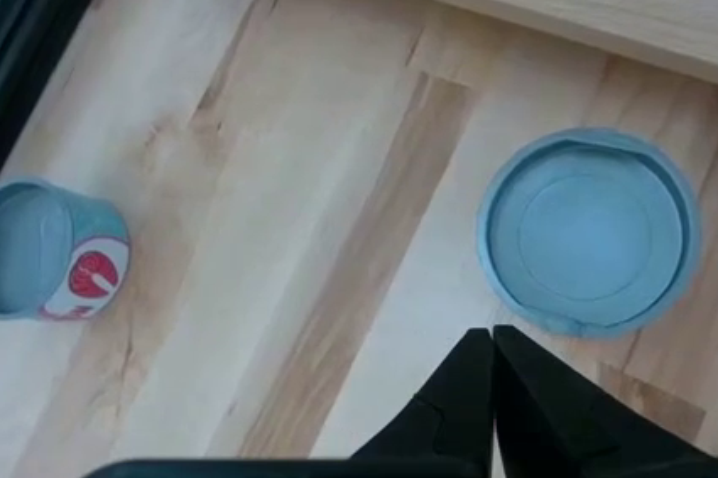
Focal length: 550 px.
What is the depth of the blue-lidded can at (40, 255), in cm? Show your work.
Physical span ≈ 6.1 cm
Edge pixels: (39, 318), (43, 181)
Span in pixels = √((43 − 39)² + (318 − 181)²) = 137 px
Distance from the camera = focal length × physical span / span in pixels = 550 × 6.1 / 137 = 24.5 cm
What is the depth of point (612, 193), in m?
0.171
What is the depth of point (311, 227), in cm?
24.6
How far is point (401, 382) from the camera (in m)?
0.226
